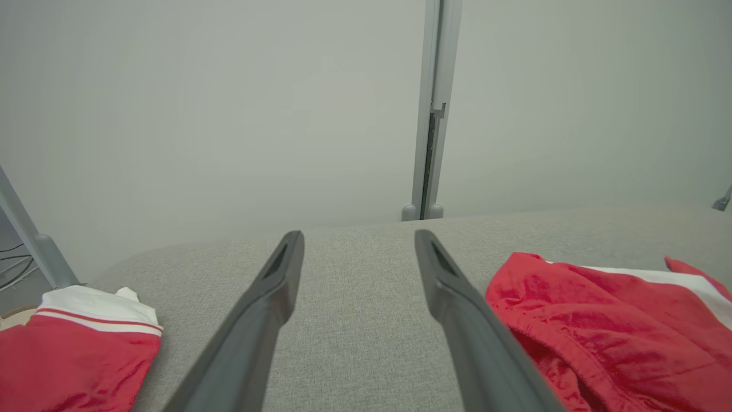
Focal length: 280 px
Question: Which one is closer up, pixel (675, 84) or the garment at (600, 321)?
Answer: garment at (600, 321)

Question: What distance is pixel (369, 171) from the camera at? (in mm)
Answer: 723

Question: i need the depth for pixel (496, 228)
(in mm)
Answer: 421

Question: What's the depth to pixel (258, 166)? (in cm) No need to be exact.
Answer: 68

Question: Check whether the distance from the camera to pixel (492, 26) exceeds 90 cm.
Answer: no

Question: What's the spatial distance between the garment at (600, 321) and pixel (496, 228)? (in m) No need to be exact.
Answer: 0.24

